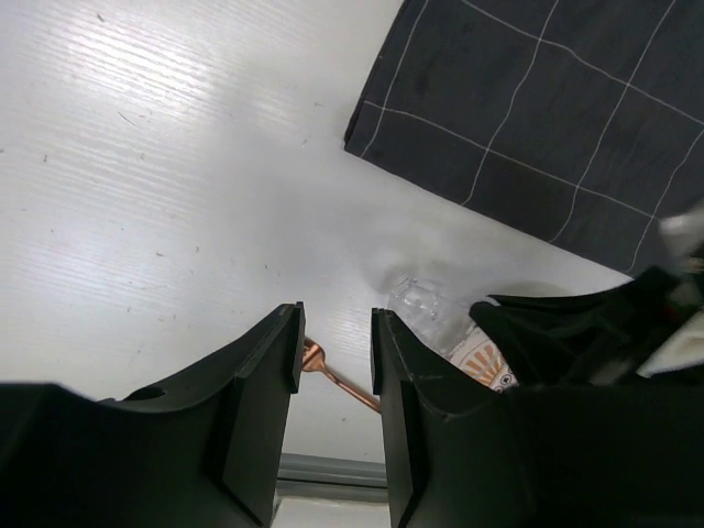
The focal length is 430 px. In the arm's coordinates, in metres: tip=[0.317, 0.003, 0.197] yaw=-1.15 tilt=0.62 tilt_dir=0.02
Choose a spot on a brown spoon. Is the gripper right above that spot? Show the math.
Brown spoon: at (314, 354)
Spot straight below the gripper: (278, 214)
Offset right in the image ≈ 0.024 m
Offset up in the image ≈ -0.121 m
Image right, in the arm's axes = (cos(yaw), sin(yaw)) = (cos(-1.15), sin(-1.15)) = (0.408, -0.913)
Image up, in the arm's axes = (-sin(yaw), cos(yaw)) = (0.913, 0.408)
Move = offset right * image right + offset up * image up = 0.024 * (0.408, -0.913) + (-0.121) * (0.913, 0.408) = (-0.101, -0.071) m
Target = tip + move = (0.317, 0.003) + (-0.101, -0.071) = (0.216, -0.068) m
Distance to move = sqrt((-0.101)^2 + (-0.071)^2) = 0.123 m
Lined up (within 0.02 m)? 0.123 >= 0.02, so no
